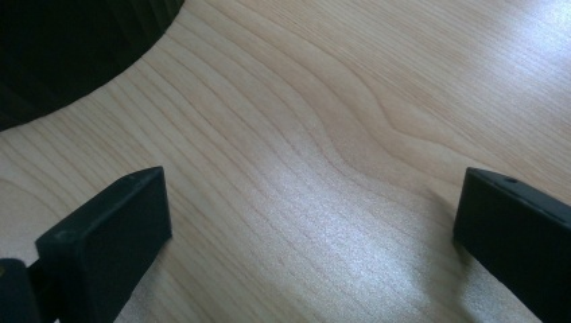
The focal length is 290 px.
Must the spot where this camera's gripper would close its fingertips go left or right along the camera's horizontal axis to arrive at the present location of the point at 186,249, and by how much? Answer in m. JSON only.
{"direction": "left", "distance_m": 0.042}

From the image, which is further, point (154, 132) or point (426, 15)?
point (426, 15)

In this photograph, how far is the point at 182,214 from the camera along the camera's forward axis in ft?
0.336

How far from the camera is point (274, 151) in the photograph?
4.44 inches

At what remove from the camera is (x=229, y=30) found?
0.462ft

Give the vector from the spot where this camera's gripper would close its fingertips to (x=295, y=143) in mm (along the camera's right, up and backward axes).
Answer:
(-5, 16, -2)

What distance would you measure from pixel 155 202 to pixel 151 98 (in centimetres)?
6.3

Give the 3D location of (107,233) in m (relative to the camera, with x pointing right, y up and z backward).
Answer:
(-0.036, -0.015, -0.060)

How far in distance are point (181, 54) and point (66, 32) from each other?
43mm

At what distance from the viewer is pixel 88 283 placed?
55 millimetres

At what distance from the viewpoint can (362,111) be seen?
120mm

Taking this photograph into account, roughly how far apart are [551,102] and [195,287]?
157 millimetres

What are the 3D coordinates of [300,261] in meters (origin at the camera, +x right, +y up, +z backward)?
(0.005, -0.033, -0.096)

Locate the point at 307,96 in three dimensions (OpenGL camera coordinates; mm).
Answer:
(10, 28, -124)

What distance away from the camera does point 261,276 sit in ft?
0.307

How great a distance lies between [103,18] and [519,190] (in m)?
0.147

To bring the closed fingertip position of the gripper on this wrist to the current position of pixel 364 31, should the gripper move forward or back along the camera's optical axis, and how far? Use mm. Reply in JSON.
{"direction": "forward", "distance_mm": 28}

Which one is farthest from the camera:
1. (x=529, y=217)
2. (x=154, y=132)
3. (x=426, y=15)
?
(x=426, y=15)

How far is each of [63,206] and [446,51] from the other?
0.560 feet

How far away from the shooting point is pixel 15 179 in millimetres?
108

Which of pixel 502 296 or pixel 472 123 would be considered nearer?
pixel 502 296

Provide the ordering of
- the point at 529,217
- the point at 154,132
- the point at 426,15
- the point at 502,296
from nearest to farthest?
the point at 529,217
the point at 502,296
the point at 154,132
the point at 426,15

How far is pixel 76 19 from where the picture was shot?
10.4 cm

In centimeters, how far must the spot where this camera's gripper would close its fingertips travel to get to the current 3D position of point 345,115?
3.3

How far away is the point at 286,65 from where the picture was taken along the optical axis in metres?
0.131
